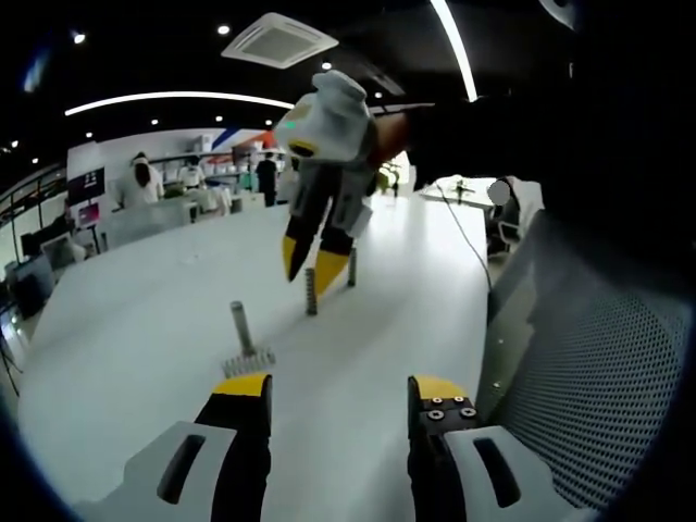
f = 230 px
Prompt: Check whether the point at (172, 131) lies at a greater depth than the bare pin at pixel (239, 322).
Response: yes

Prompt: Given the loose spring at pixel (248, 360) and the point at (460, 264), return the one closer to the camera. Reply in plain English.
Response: The loose spring at pixel (248, 360), it seems.

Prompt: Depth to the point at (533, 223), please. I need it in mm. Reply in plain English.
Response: Around 262 millimetres.

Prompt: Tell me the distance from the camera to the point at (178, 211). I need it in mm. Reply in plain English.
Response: Maybe 927 millimetres.

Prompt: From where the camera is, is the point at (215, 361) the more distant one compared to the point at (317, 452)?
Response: yes

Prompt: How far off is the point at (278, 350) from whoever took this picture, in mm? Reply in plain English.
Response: It's 217 millimetres away.

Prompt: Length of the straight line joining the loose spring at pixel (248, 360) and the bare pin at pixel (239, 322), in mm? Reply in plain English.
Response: Roughly 42 millimetres in a straight line.

